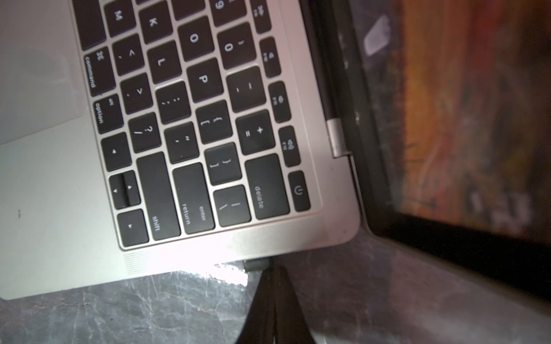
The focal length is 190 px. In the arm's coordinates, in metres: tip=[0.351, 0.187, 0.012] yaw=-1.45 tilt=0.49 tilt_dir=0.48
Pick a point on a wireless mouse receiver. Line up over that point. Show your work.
Wireless mouse receiver: at (256, 265)
Where the gripper would land: (274, 275)
Offset right in the picture ≈ -0.010 m
Offset up in the picture ≈ 0.004 m
Picture right, in the arm's axes = (cos(yaw), sin(yaw)) = (cos(-1.45), sin(-1.45)) = (0.121, -0.993)
Picture up, in the arm's axes = (-sin(yaw), cos(yaw)) = (0.993, 0.121)
Move = offset right × picture right + offset up × picture up = -0.010 × (0.121, -0.993) + 0.004 × (0.993, 0.121) = (0.003, 0.010) m
Target = tip + move = (0.351, 0.187) + (0.003, 0.010) = (0.354, 0.197) m
Length of the move = √(0.003² + 0.010²) = 0.010 m
Lined up before moving (within 0.02 m)? 0.010 < 0.02, so yes
